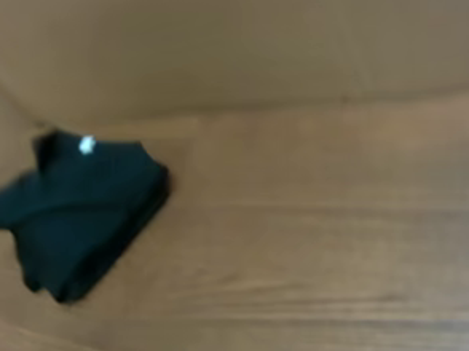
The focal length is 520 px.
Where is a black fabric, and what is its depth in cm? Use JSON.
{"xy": [80, 205], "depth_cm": 67.9}
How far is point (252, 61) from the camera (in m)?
0.668
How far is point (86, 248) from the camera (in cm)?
66.9
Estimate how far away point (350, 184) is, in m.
0.593
